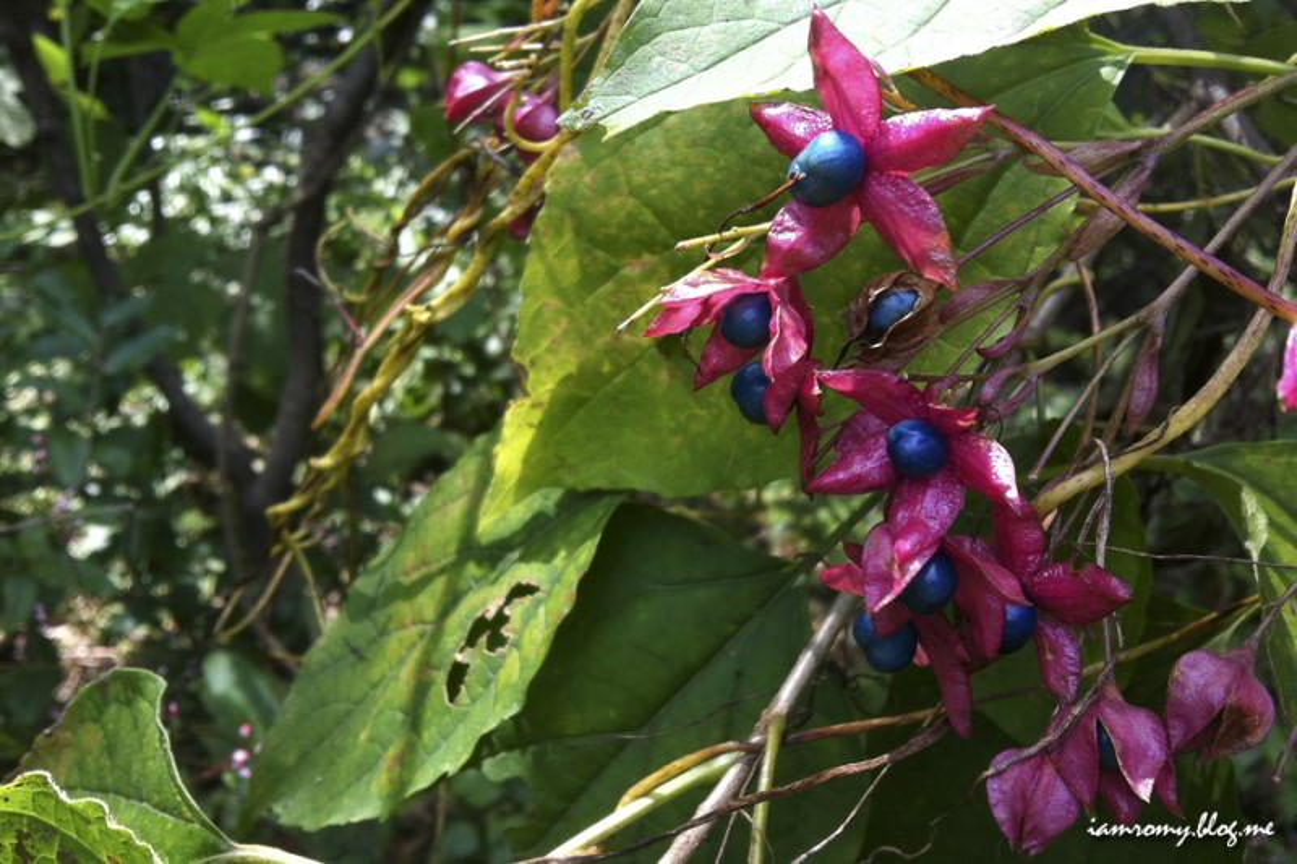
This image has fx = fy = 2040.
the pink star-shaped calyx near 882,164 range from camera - 7.6 inches
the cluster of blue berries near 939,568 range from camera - 7.5 inches
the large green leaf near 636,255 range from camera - 9.6 inches
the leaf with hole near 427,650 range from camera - 11.0 inches
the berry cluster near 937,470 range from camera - 7.6 inches
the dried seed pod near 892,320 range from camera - 7.8 inches
